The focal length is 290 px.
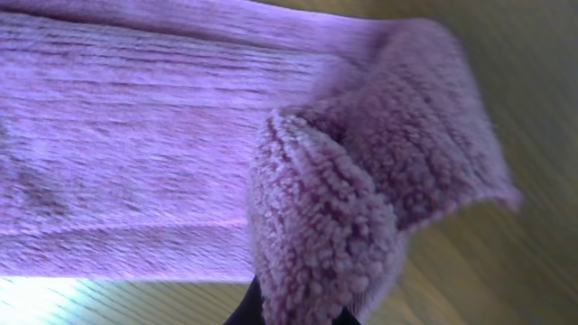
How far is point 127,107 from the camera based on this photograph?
122 millimetres

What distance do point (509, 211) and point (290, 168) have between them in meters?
0.163

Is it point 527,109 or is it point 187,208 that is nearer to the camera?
point 187,208

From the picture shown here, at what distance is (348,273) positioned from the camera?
7.1 cm

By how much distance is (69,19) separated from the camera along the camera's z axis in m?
0.113

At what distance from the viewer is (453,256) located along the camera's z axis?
6.83 inches

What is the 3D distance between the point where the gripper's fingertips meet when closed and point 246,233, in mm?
49

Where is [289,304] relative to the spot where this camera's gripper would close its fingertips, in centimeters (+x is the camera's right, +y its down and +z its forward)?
(0.1, -0.4, -3.2)

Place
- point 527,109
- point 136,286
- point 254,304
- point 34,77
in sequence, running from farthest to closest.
1. point 527,109
2. point 136,286
3. point 34,77
4. point 254,304

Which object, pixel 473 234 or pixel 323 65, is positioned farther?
pixel 473 234

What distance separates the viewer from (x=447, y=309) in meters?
0.179

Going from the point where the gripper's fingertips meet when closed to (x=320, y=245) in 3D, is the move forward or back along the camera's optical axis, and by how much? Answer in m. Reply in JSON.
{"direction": "back", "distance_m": 0.020}

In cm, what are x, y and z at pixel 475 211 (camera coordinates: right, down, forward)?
(11.2, 3.0, 17.2)

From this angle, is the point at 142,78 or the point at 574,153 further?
the point at 574,153

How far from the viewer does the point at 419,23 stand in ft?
0.471

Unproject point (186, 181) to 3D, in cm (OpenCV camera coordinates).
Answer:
(-4.5, 0.9, 13.2)

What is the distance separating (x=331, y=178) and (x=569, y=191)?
19.7cm

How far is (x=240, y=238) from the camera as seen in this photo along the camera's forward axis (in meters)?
0.140

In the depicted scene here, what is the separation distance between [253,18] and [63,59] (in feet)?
0.254

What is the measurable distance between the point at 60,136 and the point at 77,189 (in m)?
0.023

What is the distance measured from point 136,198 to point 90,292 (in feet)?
0.158

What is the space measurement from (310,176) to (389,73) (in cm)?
7.4

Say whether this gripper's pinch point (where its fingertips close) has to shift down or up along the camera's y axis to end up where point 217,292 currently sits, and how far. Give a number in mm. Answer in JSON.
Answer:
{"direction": "down", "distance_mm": 30}

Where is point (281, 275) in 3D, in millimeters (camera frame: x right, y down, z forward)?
(-1, 29, 73)

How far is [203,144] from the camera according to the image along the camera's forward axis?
0.130 metres

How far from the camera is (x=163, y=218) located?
13.3 centimetres

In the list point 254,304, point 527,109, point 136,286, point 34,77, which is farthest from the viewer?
point 527,109
